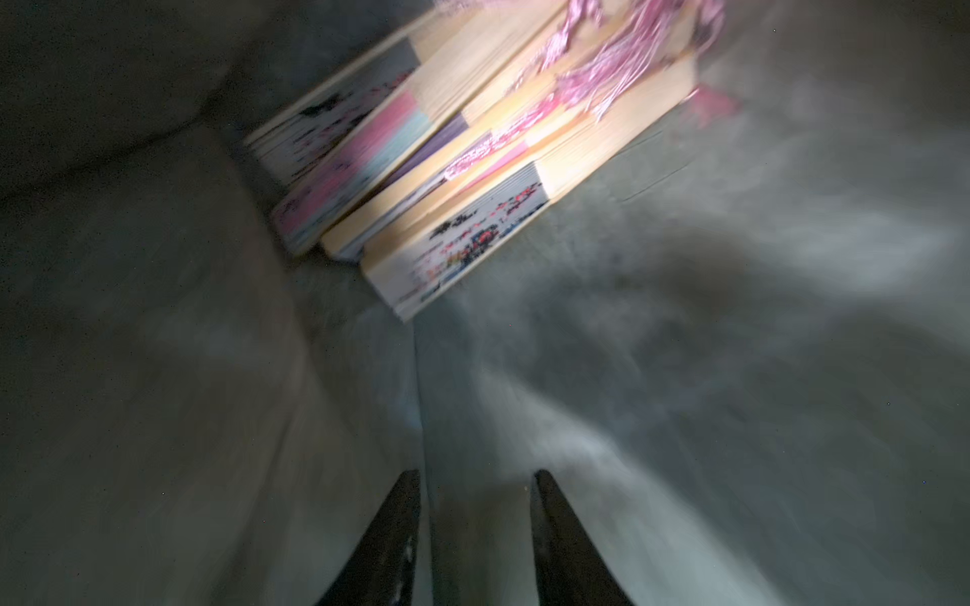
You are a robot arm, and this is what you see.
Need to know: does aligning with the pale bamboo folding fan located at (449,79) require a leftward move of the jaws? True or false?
True
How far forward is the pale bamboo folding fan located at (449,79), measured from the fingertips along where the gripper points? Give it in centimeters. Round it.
Around 14 centimeters
